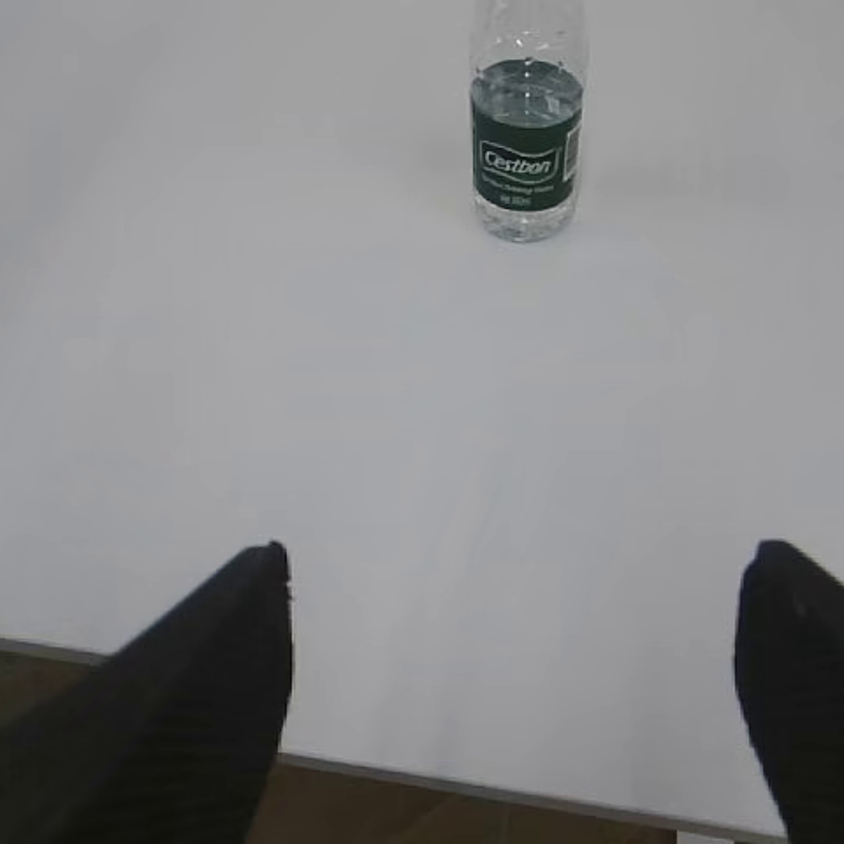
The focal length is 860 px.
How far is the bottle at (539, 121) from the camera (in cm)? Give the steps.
Actual span ≈ 5.5 cm
Edges: (473, 121), (581, 121)
Span in the image = 581 - 473 = 108 px
Depth = focal length · actual span / span in the image = 860 · 5.5 / 108 = 43.8 cm
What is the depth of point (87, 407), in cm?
41.5
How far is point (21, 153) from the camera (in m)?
0.528
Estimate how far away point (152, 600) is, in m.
0.357
